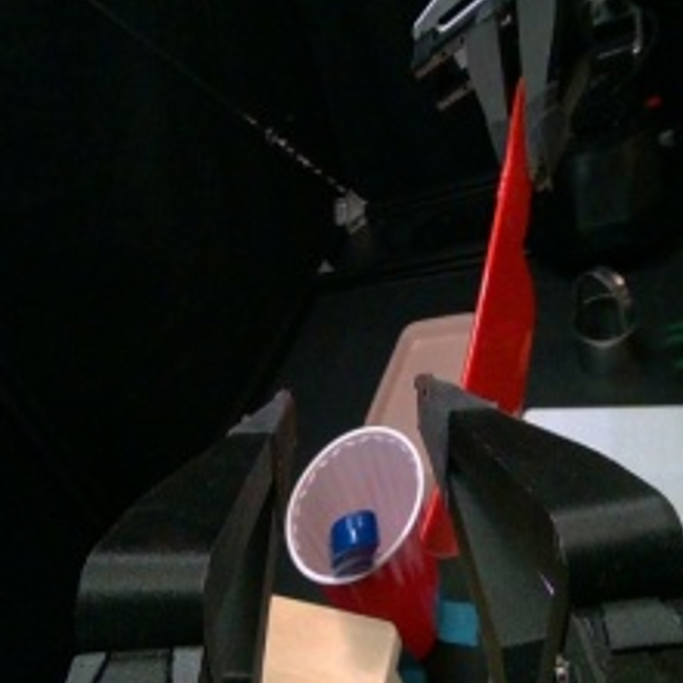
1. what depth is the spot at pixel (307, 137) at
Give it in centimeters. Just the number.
78.7
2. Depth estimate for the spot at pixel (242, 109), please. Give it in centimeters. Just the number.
67.5
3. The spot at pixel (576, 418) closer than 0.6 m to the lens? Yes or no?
Yes
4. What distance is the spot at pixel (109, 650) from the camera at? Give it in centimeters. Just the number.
7.0
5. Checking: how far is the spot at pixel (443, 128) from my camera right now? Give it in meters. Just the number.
0.709
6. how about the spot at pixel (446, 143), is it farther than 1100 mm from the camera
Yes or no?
No
